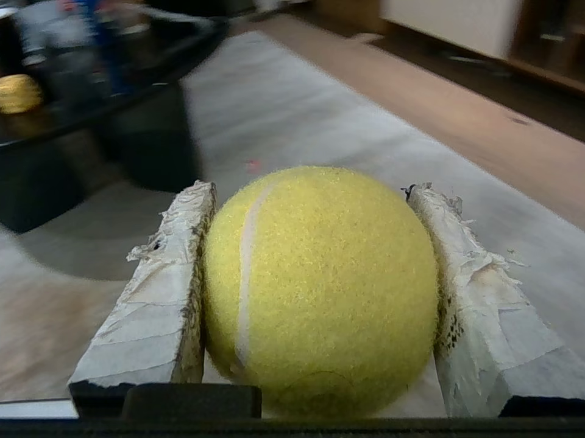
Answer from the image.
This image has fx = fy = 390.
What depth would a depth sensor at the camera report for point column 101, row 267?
Point column 101, row 267 is at a depth of 0.972 metres.
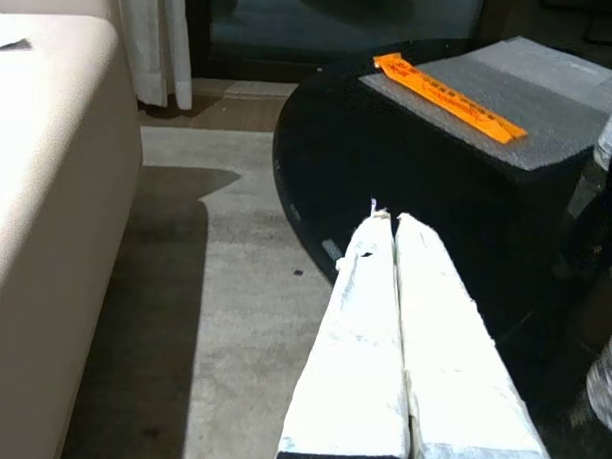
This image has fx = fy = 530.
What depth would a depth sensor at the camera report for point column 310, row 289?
Point column 310, row 289 is at a depth of 1.066 metres.
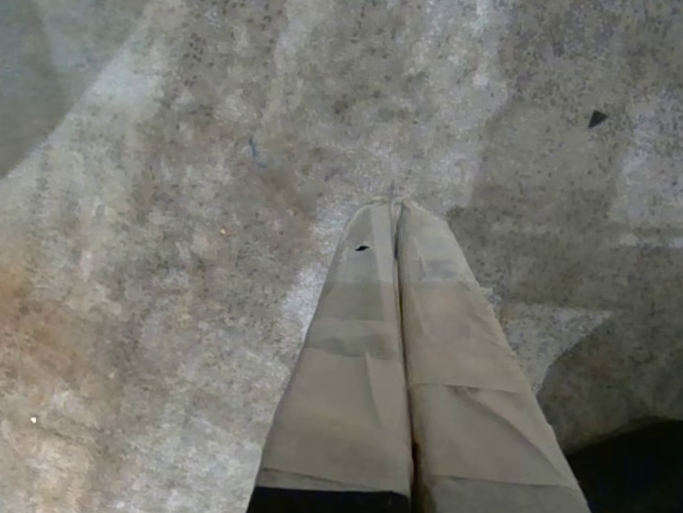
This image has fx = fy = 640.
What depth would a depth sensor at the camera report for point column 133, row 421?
Point column 133, row 421 is at a depth of 0.542 metres.
